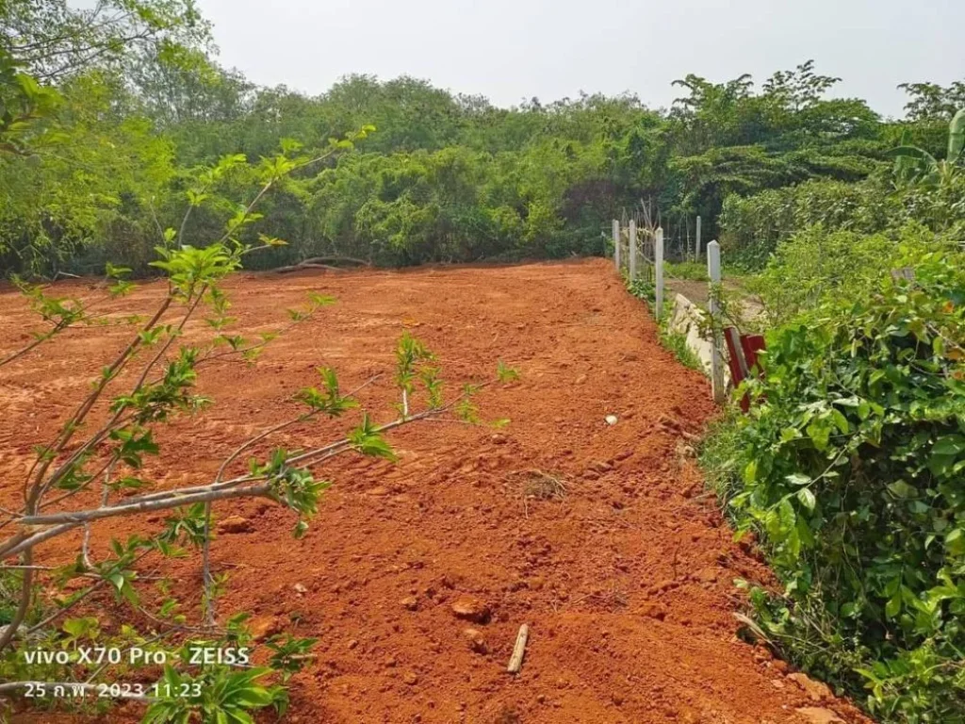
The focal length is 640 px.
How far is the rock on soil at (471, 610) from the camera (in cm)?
252.1
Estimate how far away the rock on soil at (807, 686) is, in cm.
222.9
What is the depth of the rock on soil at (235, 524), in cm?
320.9
